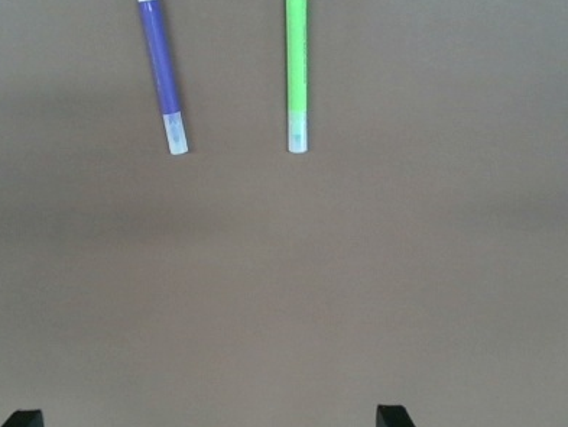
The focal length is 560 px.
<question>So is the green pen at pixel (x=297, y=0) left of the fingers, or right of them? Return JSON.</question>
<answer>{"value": "right"}</answer>
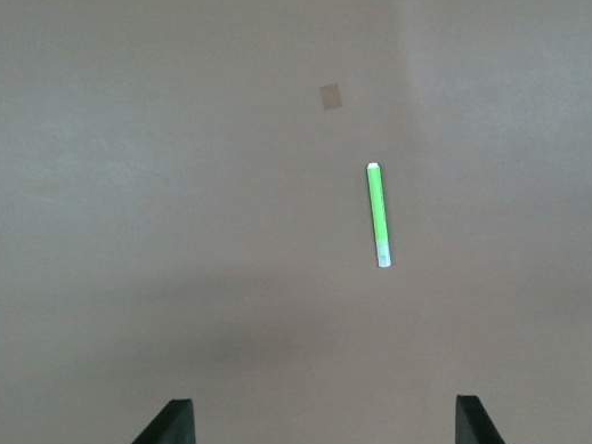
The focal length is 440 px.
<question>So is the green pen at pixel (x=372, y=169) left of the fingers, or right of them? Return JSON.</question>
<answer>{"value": "right"}</answer>
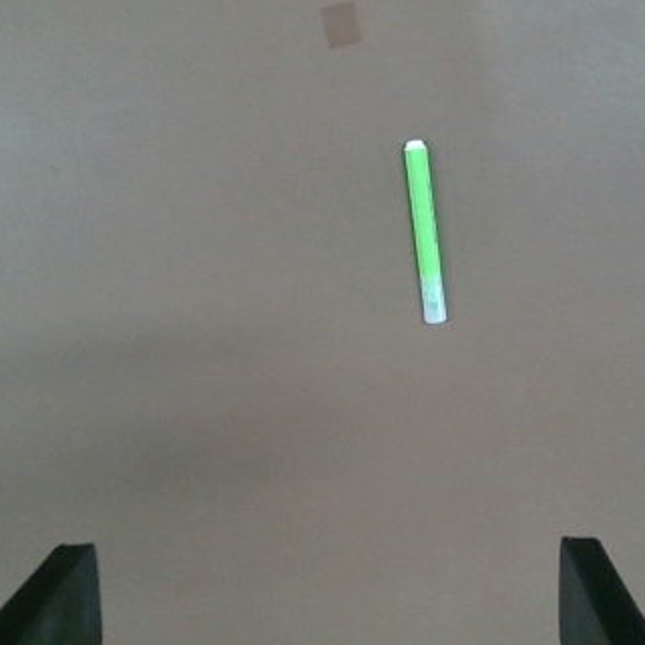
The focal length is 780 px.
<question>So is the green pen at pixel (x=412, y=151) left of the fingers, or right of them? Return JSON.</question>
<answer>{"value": "right"}</answer>
